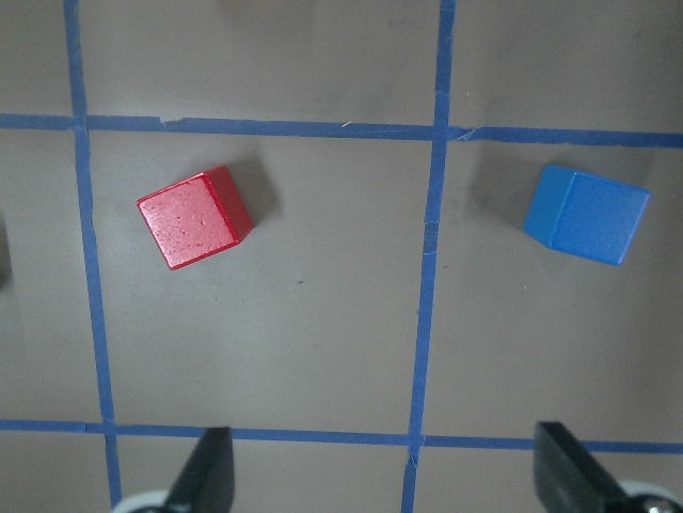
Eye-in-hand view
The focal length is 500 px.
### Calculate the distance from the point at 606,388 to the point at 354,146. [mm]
267 millimetres or so.

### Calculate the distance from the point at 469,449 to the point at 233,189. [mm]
273 millimetres or so.

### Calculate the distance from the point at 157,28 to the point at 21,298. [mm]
221 millimetres or so.

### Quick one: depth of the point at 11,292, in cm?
Roughly 36.8 centimetres from the viewpoint.

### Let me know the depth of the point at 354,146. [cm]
Approximately 33.7 centimetres.

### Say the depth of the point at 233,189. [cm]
The camera is 33.7 centimetres from the point at 233,189.

